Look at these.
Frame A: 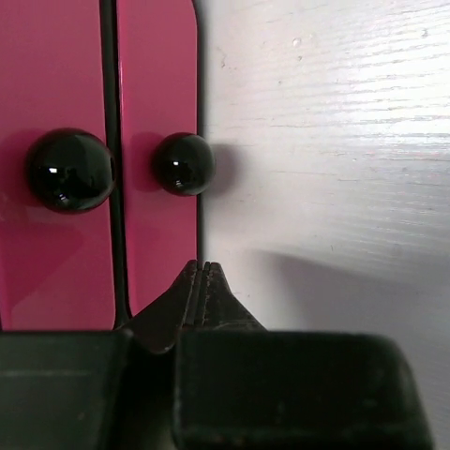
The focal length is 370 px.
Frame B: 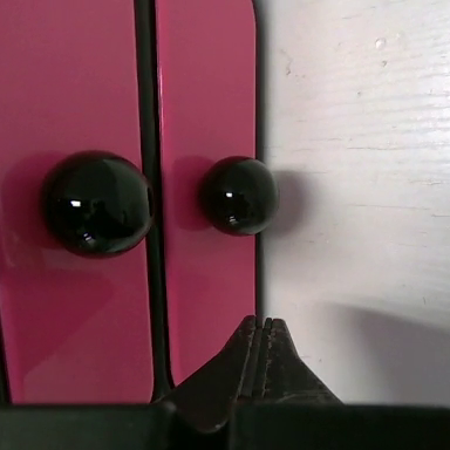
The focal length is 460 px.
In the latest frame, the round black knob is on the left.
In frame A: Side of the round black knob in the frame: left.
